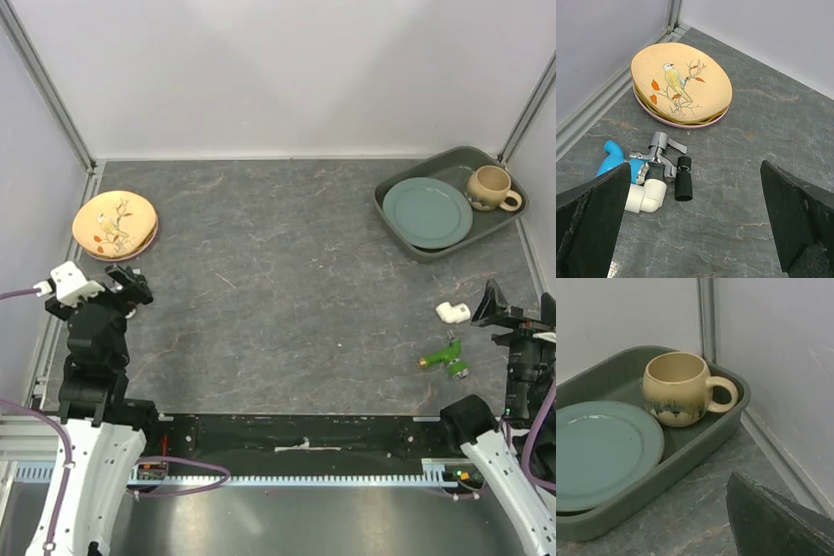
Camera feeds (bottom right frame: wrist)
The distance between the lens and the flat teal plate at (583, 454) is 0.59 meters.
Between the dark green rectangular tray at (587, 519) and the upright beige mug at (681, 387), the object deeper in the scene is the upright beige mug.
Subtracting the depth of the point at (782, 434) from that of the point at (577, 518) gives -0.21 meters.
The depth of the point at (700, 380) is 0.61 meters.
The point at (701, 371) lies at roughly 0.64 meters from the camera.
